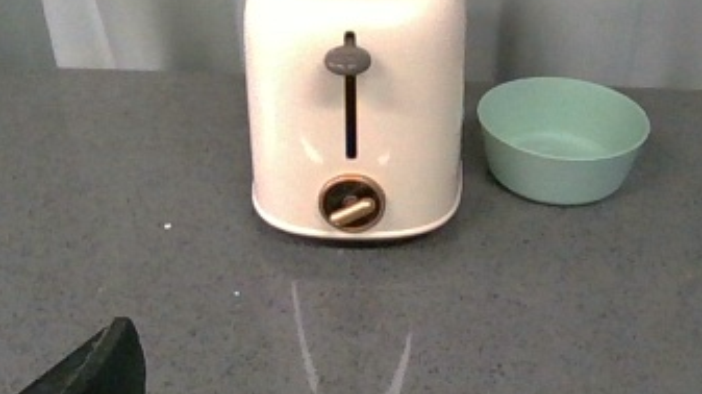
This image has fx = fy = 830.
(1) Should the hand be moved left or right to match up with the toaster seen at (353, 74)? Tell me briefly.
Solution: Should be left.
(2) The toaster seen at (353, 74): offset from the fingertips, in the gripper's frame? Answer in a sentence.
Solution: The gripper should go 2.9 cm to the left, 10.0 cm down and 32.5 cm forward.
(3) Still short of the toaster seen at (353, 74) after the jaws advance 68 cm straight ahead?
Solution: No
